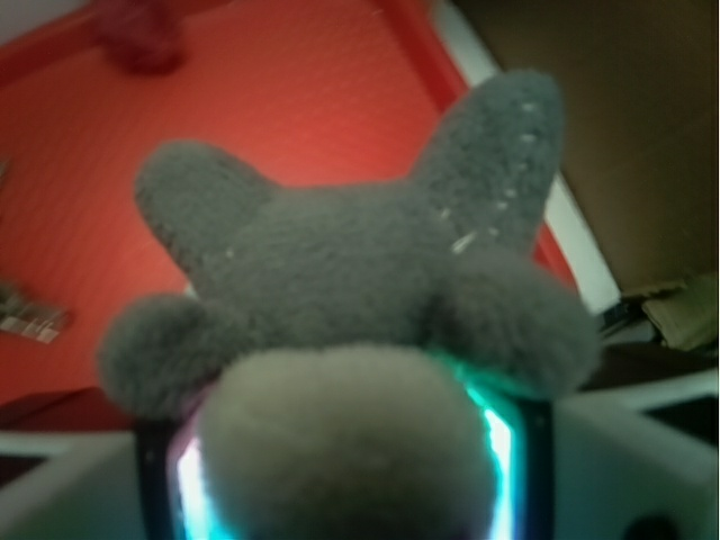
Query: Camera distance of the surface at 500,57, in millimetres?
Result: 226
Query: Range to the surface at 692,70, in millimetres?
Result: 137
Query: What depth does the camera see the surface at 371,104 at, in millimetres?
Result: 215
